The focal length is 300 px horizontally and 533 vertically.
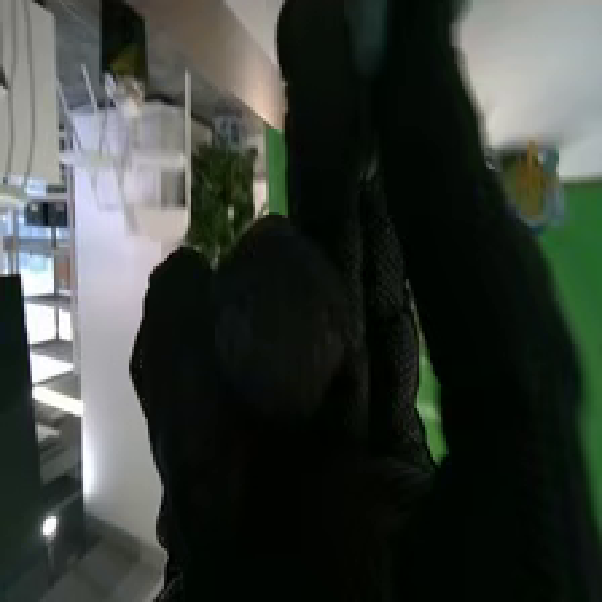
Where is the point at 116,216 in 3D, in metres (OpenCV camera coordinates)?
(-1.676, -0.415, 2.701)

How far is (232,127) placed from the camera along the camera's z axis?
2.787 metres

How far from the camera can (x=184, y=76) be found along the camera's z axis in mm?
2266

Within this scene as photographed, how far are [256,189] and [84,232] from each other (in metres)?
1.607

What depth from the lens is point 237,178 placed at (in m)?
2.753

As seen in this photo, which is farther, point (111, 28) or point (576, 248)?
point (111, 28)

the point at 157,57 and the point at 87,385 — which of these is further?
the point at 87,385

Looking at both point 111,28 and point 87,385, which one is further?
point 87,385

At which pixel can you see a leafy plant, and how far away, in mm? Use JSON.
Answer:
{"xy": [219, 194], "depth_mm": 2739}

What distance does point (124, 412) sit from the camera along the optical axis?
280.9 centimetres

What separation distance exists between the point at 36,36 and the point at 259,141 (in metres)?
1.619

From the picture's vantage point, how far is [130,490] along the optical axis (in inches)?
112.09

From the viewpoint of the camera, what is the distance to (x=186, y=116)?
2414 millimetres

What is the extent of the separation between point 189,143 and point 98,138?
847mm

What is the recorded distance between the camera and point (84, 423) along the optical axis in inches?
115.96

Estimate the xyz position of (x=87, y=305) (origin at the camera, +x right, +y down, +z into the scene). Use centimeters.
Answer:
(-204.4, 3.3, 284.0)

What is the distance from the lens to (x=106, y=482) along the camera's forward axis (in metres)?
2.920

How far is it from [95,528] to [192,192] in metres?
2.124
